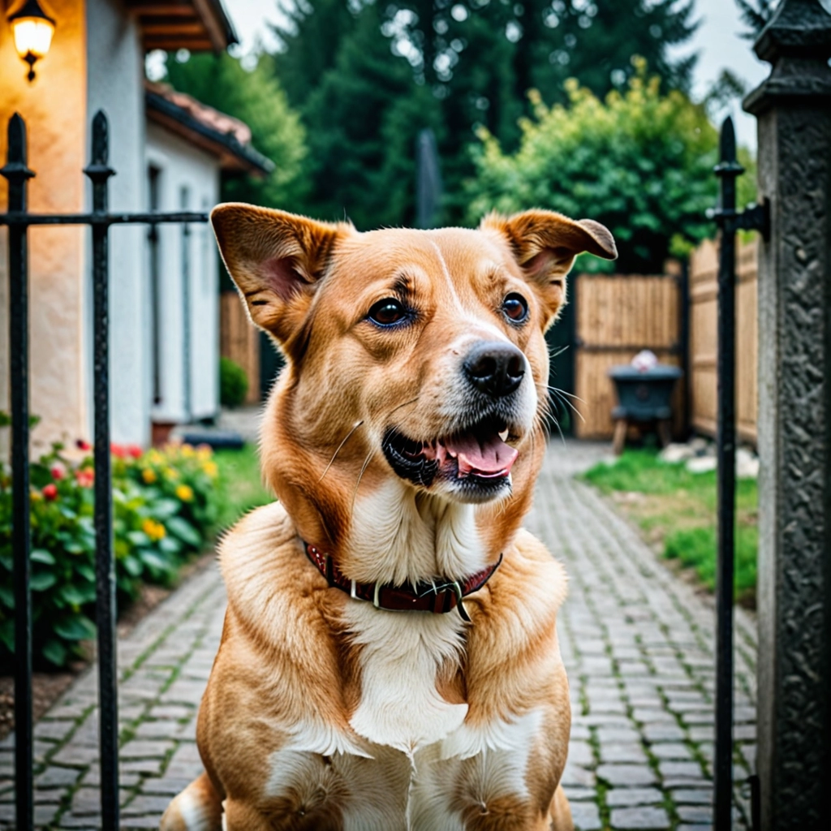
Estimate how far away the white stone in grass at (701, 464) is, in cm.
1046.1
